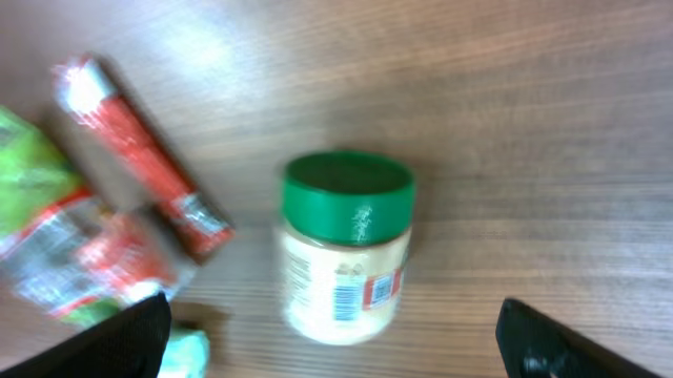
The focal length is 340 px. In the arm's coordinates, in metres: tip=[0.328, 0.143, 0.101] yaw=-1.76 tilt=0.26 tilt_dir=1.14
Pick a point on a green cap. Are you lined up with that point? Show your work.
Green cap: at (349, 188)
Where the gripper would land: (367, 224)
Offset right in the image: about -0.010 m
Offset up in the image: about 0.013 m
Image right, in the arm's axes = (cos(yaw), sin(yaw)) = (cos(-1.76), sin(-1.76)) = (-0.188, -0.982)
Image up, in the arm's axes = (-sin(yaw), cos(yaw)) = (0.982, -0.188)
Move = offset right * image right + offset up * image up = -0.010 * (-0.188, -0.982) + 0.013 * (0.982, -0.188) = (0.015, 0.007) m
Goal = tip + move = (0.328, 0.143) + (0.015, 0.007) = (0.343, 0.150) m
Length of the move = sqrt(0.015^2 + 0.007^2) = 0.017 m
Lined up (within 0.02 m)? 0.017 < 0.02, so yes
